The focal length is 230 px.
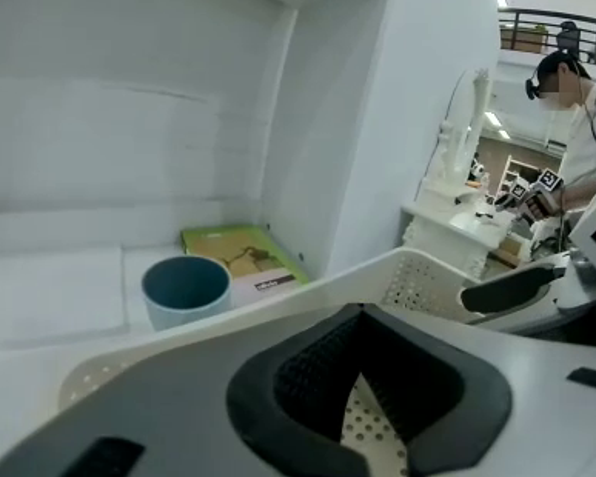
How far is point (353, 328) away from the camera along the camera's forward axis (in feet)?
0.340

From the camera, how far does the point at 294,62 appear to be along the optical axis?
37.1 cm

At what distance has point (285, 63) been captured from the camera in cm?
39.6

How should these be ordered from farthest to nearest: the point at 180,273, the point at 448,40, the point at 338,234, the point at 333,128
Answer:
the point at 448,40 > the point at 338,234 > the point at 333,128 > the point at 180,273

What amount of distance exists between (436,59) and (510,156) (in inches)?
196.73

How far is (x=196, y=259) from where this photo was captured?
0.245 meters

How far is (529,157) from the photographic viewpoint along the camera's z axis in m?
3.156

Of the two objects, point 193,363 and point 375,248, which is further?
point 375,248

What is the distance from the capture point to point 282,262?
0.428 m

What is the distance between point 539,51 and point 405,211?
381.0 cm

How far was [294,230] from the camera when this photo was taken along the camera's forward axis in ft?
1.468

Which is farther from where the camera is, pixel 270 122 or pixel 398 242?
pixel 398 242

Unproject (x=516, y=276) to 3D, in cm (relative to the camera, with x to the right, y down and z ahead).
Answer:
(17.6, 4.1, 14.2)

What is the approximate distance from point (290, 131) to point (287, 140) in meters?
0.019

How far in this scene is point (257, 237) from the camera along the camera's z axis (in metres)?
0.485

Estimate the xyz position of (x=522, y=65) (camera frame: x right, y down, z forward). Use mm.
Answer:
(2974, -2288, 1631)

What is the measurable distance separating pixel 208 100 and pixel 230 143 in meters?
0.094

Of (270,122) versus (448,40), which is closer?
(270,122)

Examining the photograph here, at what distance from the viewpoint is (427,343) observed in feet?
0.220

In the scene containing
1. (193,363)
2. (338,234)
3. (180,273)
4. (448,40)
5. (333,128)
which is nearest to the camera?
(193,363)

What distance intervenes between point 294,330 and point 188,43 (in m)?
0.462

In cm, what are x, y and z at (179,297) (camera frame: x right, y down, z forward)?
(-12.7, 6.5, 25.1)

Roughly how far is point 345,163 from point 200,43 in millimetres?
336
